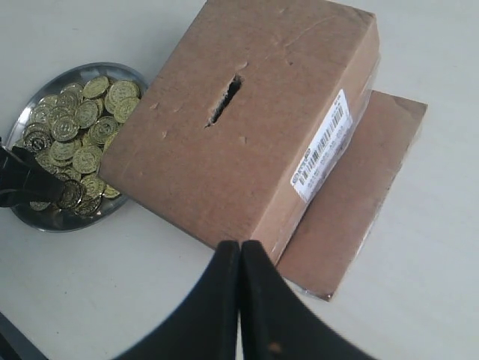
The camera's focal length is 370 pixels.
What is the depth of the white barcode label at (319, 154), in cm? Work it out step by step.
Actual size ≈ 7.5 cm
Endpoints: (298, 193), (346, 106)
Size in the image = √((346 - 298)² + (193 - 106)²) = 99 px
Depth = focal length · actual size / size in the image = 370 · 7.5 / 99 = 28.0 cm
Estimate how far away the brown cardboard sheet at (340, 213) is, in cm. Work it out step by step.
Actual size ≈ 19.5 cm
Endpoints: (301, 287), (403, 98)
Size in the image = √((403 - 301)² + (287 - 98)²) = 215 px
Depth = focal length · actual size / size in the image = 370 · 19.5 / 215 = 33.6 cm
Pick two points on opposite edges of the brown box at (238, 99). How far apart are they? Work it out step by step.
Actual size ≈ 15.6 cm
Endpoints: (169, 58), (337, 157)
Size in the image = √((337 - 169)² + (157 - 58)²) = 195 px
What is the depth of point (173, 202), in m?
0.249
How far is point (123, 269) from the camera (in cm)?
36.3
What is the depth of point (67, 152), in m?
0.423
